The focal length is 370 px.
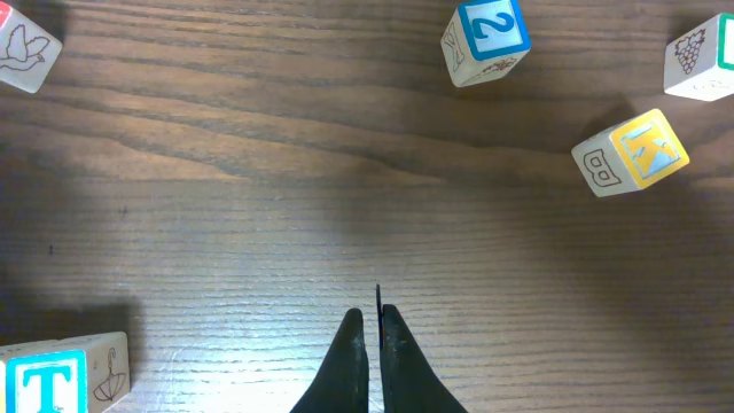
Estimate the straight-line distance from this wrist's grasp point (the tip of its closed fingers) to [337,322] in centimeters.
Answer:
9.3

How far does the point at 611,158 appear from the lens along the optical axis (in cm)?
17.5

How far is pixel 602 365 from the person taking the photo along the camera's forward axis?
0.190m

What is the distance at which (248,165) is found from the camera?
0.622 feet

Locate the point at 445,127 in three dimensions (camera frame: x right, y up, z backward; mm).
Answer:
(44, 41, -198)

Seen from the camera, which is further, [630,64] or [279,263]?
[630,64]

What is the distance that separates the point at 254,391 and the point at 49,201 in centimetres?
13.7

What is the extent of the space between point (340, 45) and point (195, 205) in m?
0.113

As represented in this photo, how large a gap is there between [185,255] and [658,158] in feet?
0.755

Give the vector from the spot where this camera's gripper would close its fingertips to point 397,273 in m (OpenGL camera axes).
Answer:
(0.017, 0.000, -0.094)

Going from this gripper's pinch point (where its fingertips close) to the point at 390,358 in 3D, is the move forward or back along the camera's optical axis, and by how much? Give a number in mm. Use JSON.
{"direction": "back", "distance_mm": 27}

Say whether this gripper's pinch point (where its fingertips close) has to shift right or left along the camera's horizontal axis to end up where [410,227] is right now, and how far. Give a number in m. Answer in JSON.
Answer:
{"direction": "right", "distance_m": 0.024}

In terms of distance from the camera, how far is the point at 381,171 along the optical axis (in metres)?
0.194

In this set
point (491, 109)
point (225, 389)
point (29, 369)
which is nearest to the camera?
point (29, 369)

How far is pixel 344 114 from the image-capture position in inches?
7.70

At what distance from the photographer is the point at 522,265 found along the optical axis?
0.193 m

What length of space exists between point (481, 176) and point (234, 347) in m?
0.151

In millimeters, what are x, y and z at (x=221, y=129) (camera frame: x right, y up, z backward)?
(-72, 39, -191)

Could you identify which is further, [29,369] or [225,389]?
[225,389]

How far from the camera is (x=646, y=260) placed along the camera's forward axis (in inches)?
7.78

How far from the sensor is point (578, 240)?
7.74 inches

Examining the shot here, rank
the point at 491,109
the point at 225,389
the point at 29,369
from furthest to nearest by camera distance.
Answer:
the point at 491,109 > the point at 225,389 > the point at 29,369

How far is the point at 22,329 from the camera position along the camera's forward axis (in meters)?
0.174

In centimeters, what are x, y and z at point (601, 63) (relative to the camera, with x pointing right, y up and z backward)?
(13.4, 8.0, -20.8)

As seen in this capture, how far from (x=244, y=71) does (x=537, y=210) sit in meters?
0.171

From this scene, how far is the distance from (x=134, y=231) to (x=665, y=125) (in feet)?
0.853
